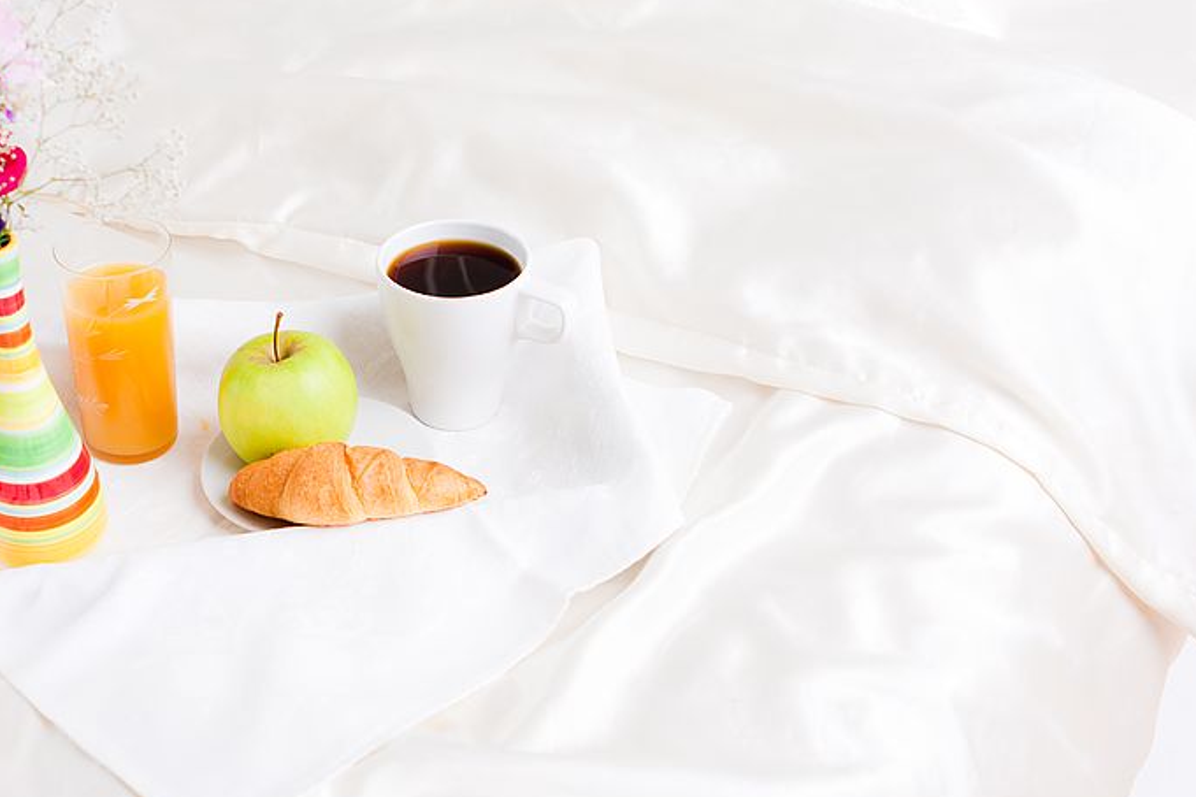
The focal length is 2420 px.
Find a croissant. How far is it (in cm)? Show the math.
Position in the image: (348, 485)
Edges: (229, 485), (483, 487)
Apparent span = √((483 - 229)² + (487 - 485)²) = 254 px
True span ≈ 13.1 cm
Distance = focal length × true span / apparent span = 2420 × 13.1 / 254 = 124.8 cm
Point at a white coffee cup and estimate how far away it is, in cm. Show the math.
Position in the image: (466, 327)
Edges: (445, 429), (487, 225)
Apparent span = √((487 - 445)² + (429 - 225)²) = 208 px
True span ≈ 11.3 cm
Distance = focal length × true span / apparent span = 2420 × 11.3 / 208 = 131.5 cm
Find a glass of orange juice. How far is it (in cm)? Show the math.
Position in the image: (120, 336)
Edges: (108, 222), (134, 462)
Apparent span = √((134 - 108)² + (462 - 222)²) = 241 px
True span ≈ 12.9 cm
Distance = focal length × true span / apparent span = 2420 × 12.9 / 241 = 129.5 cm
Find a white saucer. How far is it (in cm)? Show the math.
Position in the image: (362, 432)
Edges: (202, 490), (424, 425)
Apparent span = √((424 - 202)² + (490 - 425)²) = 231 px
True span ≈ 12.7 cm
Distance = focal length × true span / apparent span = 2420 × 12.7 / 231 = 133.0 cm
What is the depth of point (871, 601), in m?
1.270
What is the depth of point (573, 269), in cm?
143.9
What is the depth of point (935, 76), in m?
1.606
